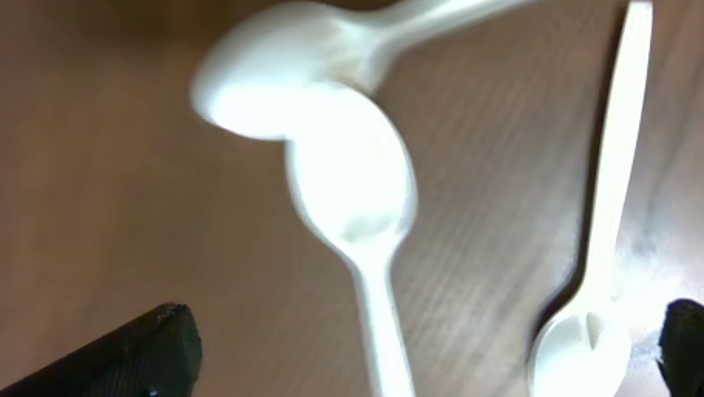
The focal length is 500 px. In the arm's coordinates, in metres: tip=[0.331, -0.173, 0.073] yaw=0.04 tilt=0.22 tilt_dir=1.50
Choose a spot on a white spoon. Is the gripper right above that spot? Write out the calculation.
White spoon: pixel (581, 352)
Spot straight below the gripper: (414, 208)
Error right in the picture ≈ 0.065 m
Error up in the picture ≈ -0.060 m
Picture right, in the arm's axes = (cos(yaw), sin(yaw)) = (cos(0.04), sin(0.04)) = (0.999, 0.040)
Picture up, in the arm's axes = (-sin(yaw), cos(yaw)) = (-0.040, 0.999)
Move = error right × picture right + error up × picture up = 0.065 × (0.999, 0.040) + (-0.060) × (-0.040, 0.999) = (0.067, -0.057) m
Goal = tip + move = (0.331, -0.173) + (0.067, -0.057) = (0.398, -0.230) m
Length of the move = √(0.067² + (-0.057)²) = 0.088 m
Lined up (within 0.02 m)? 0.088 ≥ 0.02, so no
